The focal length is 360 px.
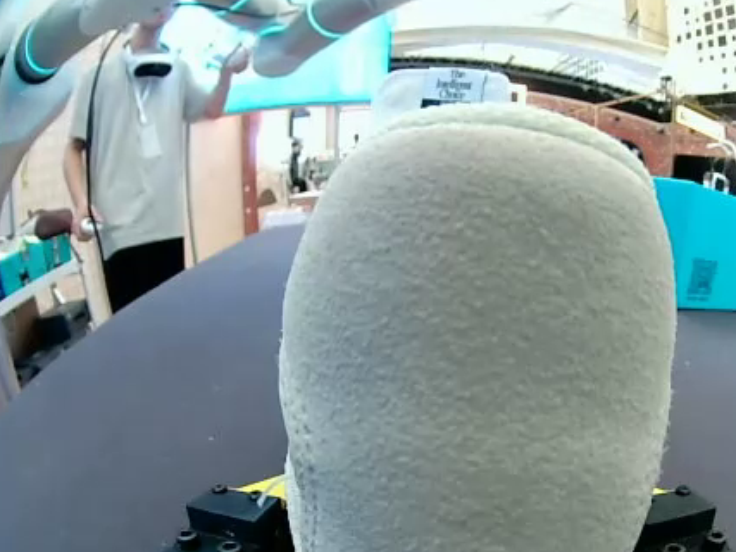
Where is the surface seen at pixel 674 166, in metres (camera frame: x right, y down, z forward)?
(4.628, -2.050, 4.079)

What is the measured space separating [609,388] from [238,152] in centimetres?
476.1

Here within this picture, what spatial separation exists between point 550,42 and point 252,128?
479.2cm

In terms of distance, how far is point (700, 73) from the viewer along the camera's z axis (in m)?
3.402

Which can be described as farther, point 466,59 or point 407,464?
point 466,59

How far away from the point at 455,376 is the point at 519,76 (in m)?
6.539

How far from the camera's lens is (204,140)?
3.452 metres

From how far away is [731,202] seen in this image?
237mm

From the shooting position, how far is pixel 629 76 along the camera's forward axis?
441.4cm

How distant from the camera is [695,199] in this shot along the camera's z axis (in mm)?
249

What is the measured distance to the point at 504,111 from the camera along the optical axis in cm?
5.5

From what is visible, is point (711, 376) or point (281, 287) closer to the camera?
point (711, 376)

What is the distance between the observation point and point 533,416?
0.138 feet

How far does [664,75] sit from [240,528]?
287.32 inches

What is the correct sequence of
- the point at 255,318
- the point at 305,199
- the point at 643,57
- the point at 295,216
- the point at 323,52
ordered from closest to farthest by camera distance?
the point at 255,318, the point at 323,52, the point at 295,216, the point at 305,199, the point at 643,57

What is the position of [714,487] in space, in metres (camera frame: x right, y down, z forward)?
(0.148, 0.088, 0.083)

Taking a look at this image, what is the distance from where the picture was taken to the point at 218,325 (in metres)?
0.313

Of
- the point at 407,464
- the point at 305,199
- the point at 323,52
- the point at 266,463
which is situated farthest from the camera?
the point at 305,199

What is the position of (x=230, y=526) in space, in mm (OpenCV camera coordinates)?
(-34, 52, 62)

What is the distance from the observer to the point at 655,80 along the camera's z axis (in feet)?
13.872

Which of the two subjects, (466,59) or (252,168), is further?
(466,59)

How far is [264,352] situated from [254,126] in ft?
15.584

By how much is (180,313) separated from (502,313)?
0.381 m
